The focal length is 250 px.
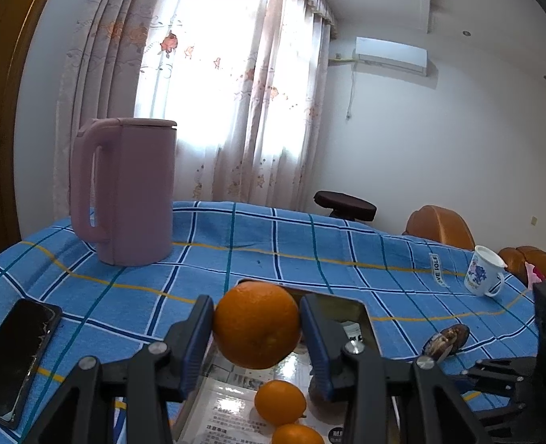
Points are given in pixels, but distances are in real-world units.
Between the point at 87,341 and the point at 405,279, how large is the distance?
0.517 m

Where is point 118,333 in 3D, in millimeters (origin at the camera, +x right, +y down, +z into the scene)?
(-152, 109, 188)

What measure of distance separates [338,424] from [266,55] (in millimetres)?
1758

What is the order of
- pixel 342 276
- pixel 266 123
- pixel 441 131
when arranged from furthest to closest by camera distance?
pixel 441 131
pixel 266 123
pixel 342 276

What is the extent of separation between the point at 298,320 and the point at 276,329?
0.014 m

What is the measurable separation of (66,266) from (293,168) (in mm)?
2113

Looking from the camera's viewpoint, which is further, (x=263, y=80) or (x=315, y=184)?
(x=315, y=184)

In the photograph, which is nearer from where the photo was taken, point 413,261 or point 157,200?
point 157,200

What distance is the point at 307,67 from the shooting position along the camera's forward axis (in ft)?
6.300

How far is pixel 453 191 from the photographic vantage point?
2.042 metres

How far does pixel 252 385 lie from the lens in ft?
0.580

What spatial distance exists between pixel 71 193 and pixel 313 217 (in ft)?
1.402

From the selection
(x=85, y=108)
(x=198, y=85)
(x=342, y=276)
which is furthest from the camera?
(x=198, y=85)

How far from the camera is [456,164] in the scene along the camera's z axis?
1.976 metres

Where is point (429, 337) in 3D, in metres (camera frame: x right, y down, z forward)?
(0.226, 0.157, 0.266)

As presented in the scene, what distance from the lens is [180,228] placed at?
43.7 cm

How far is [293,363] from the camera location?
209 mm

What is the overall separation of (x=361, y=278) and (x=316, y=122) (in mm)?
2250

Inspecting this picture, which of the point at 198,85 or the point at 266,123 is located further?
the point at 266,123

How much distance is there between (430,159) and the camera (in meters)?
2.110

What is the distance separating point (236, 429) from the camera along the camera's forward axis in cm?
13.1

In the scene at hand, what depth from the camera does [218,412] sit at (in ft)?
0.469

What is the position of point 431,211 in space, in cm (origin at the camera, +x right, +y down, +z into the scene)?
(112.5, -9.4, 147.4)
